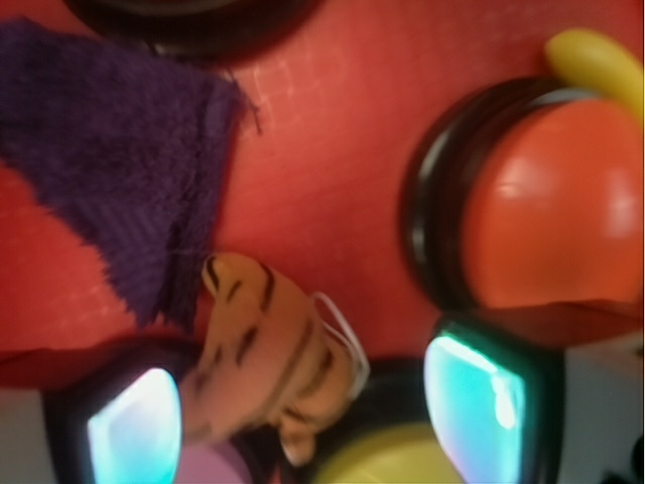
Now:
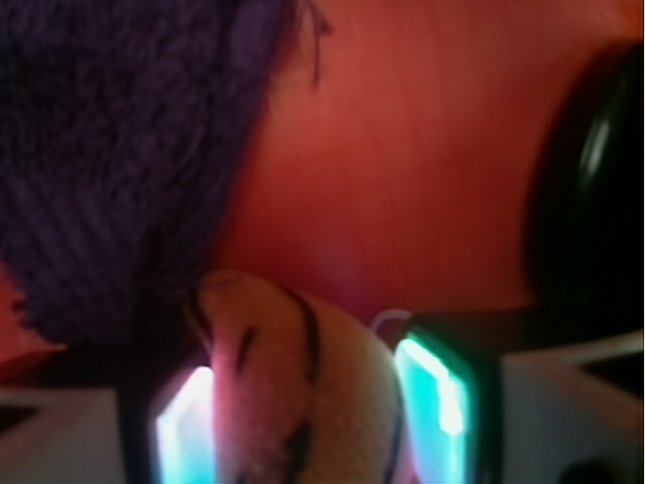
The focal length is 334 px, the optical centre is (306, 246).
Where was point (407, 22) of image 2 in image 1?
[316, 105]
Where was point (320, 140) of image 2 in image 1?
[264, 174]
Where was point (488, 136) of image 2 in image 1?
[371, 173]
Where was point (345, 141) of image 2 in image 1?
[279, 175]
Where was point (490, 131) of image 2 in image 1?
[372, 169]
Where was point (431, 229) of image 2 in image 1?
[336, 230]
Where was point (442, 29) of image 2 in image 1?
[339, 108]
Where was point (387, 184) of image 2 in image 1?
[306, 201]
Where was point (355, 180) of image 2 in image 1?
[285, 199]
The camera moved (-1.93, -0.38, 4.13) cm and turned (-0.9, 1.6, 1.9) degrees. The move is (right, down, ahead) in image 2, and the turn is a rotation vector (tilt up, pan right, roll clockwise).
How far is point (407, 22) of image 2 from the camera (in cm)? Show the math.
In image 1: (316, 105)
Lens distortion: too large to triangulate
Depth ≈ 5.7 cm
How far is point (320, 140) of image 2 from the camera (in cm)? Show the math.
In image 1: (264, 174)
Lens distortion: small
Without the rotation = (264, 174) rotated by (0.9, -1.6, -1.9) degrees = (252, 170)
Parallax in x = 252 - 320 = -68 px
Pixels from centre = 252 - 306 = -54 px
Depth = (focal length · move right - pixels from centre · move ahead) / parallax = (334 · (-1.93) - (-54) · 4.13) / (-68) = (-644.62 - (-223.02)) / (-68) = -421.6 / (-68) = 6.2 cm
